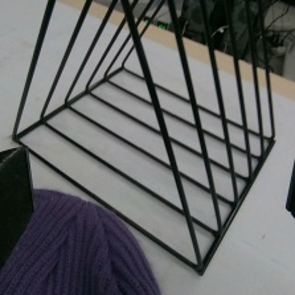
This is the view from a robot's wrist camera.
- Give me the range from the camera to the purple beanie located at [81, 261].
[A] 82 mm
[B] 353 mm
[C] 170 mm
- [C]
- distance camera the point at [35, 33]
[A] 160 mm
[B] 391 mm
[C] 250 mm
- [B]
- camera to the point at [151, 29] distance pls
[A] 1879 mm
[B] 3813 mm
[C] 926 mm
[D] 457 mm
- [D]
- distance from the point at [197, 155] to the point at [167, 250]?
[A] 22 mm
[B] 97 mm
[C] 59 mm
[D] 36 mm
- [B]
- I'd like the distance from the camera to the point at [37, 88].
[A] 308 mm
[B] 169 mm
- [A]
